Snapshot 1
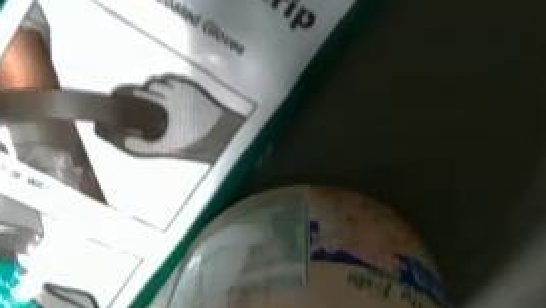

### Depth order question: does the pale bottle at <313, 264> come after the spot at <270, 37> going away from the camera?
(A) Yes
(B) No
B

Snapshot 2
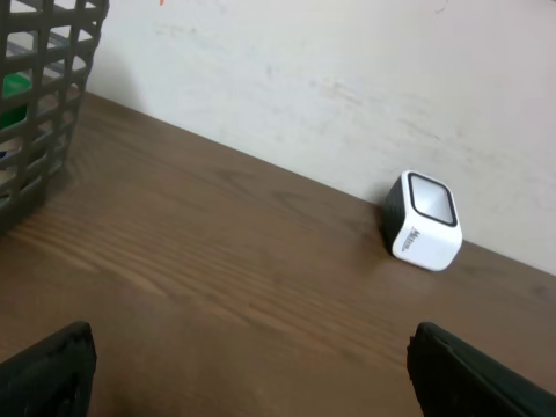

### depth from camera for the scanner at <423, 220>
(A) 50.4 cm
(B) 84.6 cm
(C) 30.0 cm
A

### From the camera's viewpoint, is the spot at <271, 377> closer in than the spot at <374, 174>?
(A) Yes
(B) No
A

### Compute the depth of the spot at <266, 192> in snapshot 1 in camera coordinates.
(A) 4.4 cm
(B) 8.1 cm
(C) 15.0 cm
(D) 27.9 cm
C

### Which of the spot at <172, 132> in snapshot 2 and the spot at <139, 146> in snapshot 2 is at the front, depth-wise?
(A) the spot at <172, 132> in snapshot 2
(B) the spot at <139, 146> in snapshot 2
B

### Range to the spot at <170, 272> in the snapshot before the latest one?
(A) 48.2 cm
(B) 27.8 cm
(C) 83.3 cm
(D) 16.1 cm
D

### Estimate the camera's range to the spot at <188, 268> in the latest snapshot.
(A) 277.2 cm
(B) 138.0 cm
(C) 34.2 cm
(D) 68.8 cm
C

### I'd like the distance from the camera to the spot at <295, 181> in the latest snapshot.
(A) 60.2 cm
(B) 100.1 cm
A

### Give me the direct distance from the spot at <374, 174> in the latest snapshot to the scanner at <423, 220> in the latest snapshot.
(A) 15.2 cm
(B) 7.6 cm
A

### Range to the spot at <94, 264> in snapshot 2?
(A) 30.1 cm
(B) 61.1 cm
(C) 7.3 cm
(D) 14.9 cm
A

